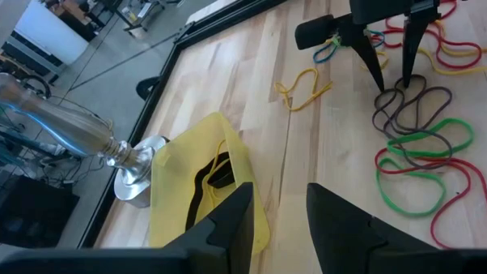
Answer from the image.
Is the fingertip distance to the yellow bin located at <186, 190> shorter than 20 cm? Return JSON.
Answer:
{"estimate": false}
